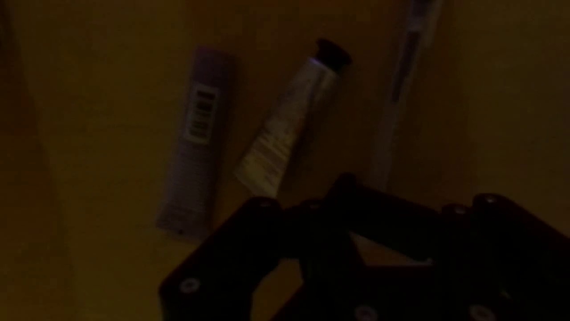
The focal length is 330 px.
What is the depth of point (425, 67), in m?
0.15
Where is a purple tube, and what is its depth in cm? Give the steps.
Location: (183, 219)
Endpoints: (180, 235), (222, 52)
Apparent span = sqrt((222 - 180)**2 + (235 - 52)**2) = 188 px
Actual span ~ 9.4 cm
Depth = focal length * actual span / apparent span = 330 * 9.4 / 188 = 16.5 cm
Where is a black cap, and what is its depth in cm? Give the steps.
Location: (331, 56)
Endpoints: (318, 46), (346, 64)
Apparent span = sqrt((346 - 318)**2 + (64 - 46)**2) = 33 px
Actual span ~ 1.5 cm
Depth = focal length * actual span / apparent span = 330 * 1.5 / 33 = 15.0 cm
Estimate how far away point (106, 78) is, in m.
0.16
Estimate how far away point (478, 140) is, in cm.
15.4
